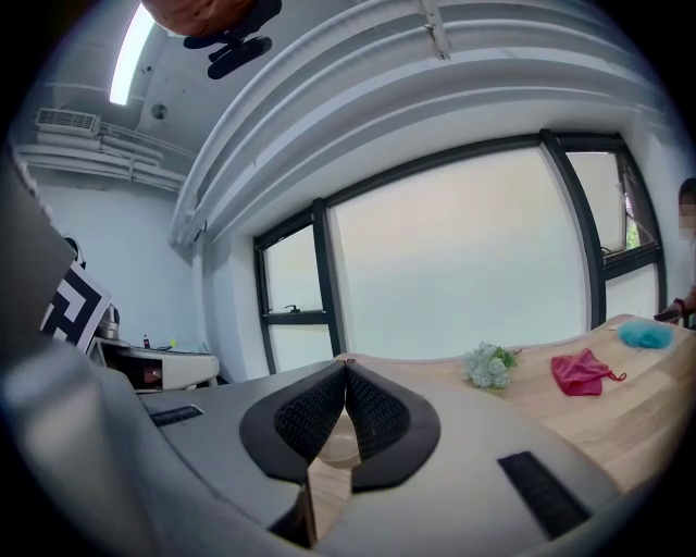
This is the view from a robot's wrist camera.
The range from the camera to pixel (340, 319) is 1093 mm.
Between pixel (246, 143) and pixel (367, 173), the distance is 754 mm.
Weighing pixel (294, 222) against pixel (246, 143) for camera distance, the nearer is pixel (246, 143).
